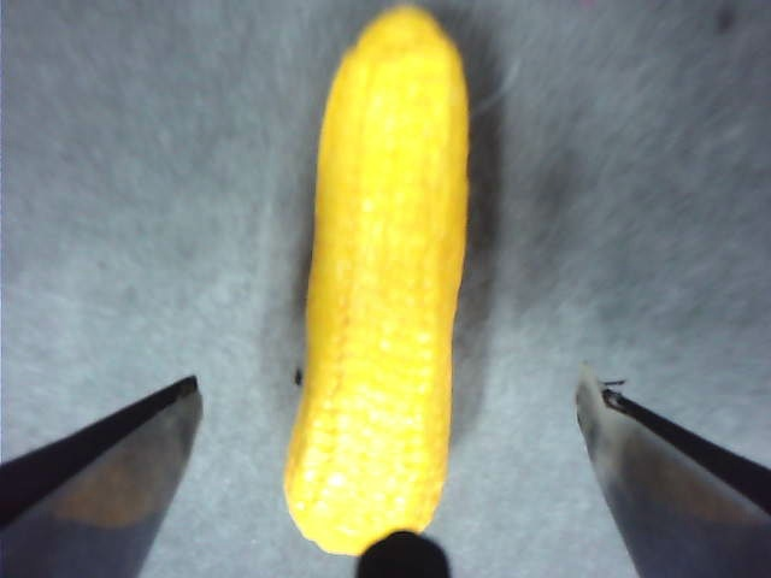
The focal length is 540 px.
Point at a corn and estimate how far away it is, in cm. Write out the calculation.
Position in the image: (380, 301)
Endpoints: (310, 274), (460, 289)
Size in pixels = √((460 - 310)² + (289 - 274)²) = 151 px
Real size ≈ 3.8 cm
Distance = focal length × real size / size in pixels = 540 × 3.8 / 151 = 13.6 cm
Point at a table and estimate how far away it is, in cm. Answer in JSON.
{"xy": [121, 241], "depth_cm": 16.8}
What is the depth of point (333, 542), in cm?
13.8
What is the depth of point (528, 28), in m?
0.14
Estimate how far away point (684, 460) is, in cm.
9.4
